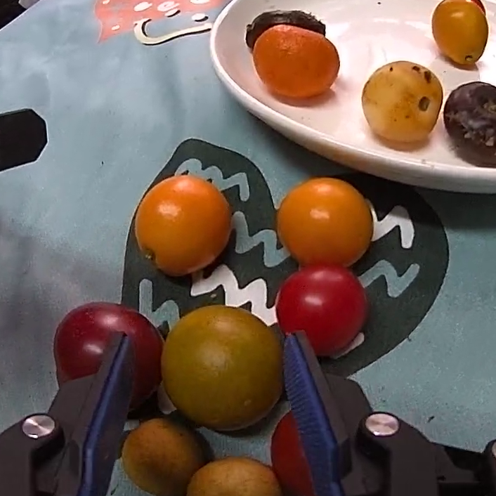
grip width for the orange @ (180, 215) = 37 mm.
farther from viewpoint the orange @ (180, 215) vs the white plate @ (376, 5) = The white plate.
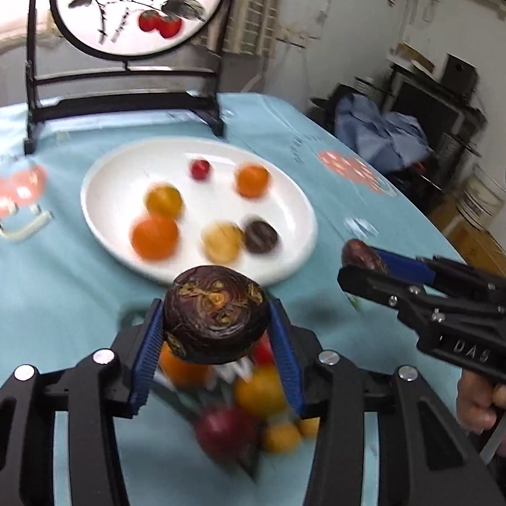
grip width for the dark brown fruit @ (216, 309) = 43 mm.
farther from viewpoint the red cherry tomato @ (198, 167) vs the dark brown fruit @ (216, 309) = The red cherry tomato.
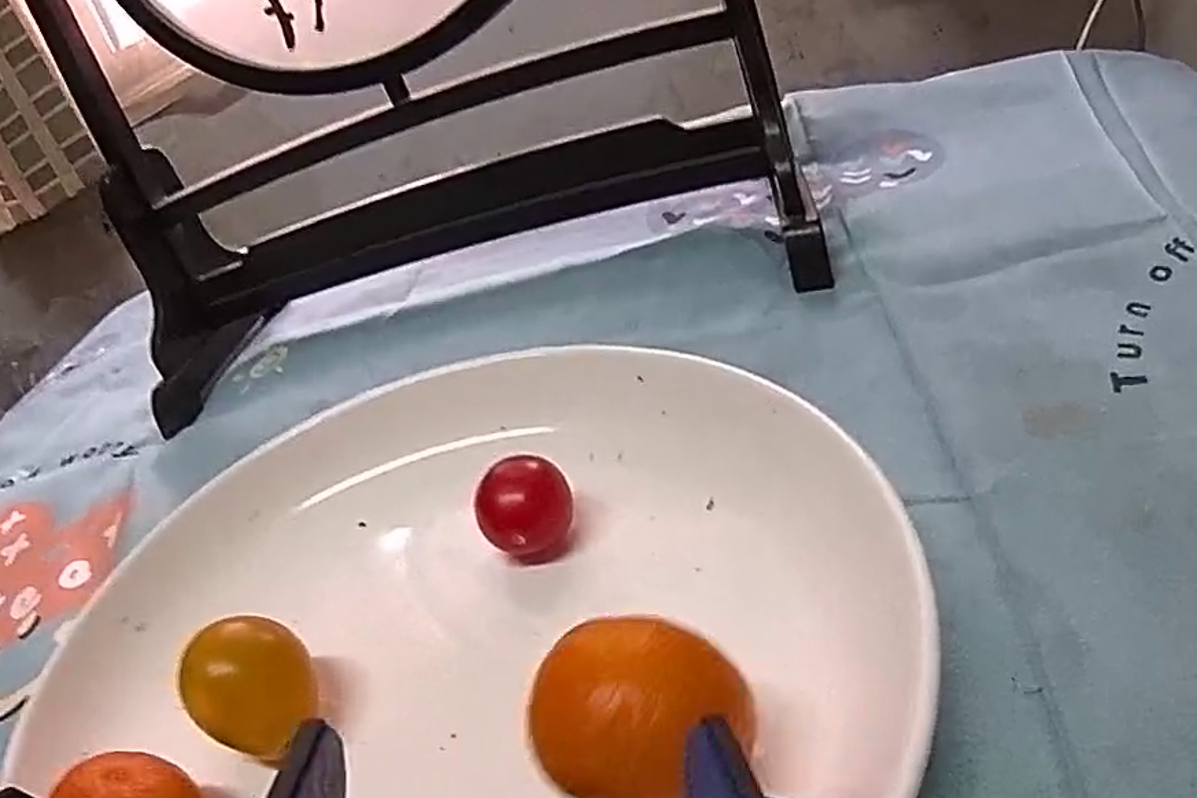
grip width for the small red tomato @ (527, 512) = 28 mm.
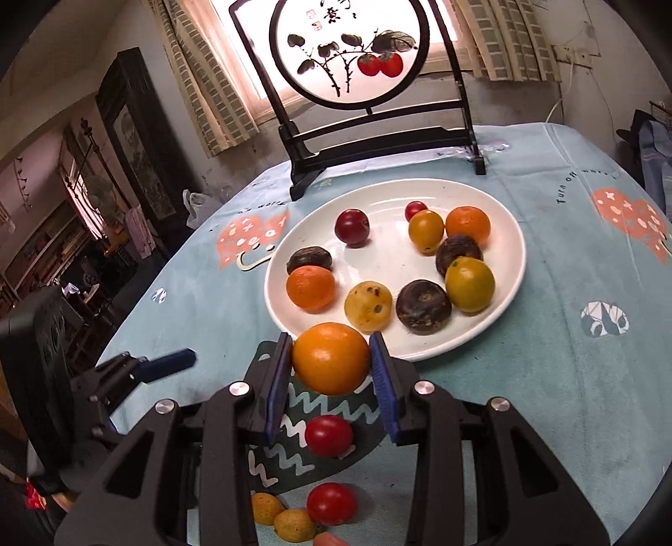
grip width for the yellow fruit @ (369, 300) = 36 mm.
